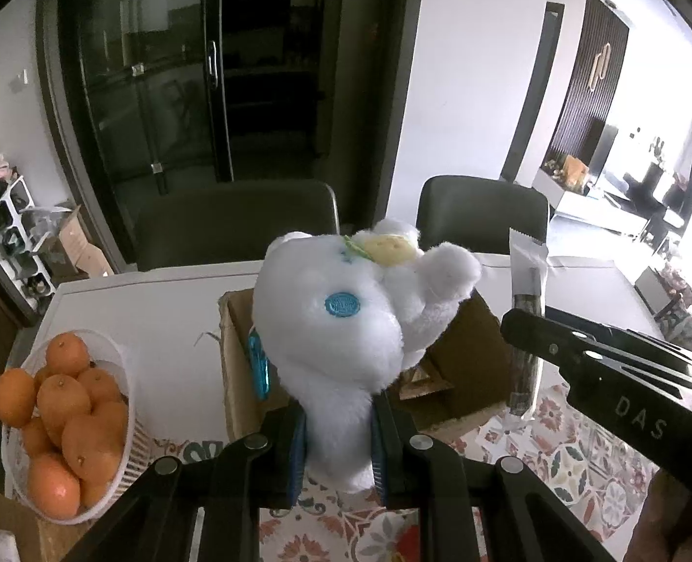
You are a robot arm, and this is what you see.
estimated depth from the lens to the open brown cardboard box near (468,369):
0.291 metres
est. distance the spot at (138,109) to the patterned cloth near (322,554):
1.557 metres
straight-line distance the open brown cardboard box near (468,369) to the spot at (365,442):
0.238 metres
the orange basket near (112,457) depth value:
0.178 metres
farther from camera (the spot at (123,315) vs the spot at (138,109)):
the spot at (138,109)
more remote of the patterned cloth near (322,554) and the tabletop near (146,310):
the tabletop
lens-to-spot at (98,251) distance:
1.231 metres
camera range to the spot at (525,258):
0.142 metres
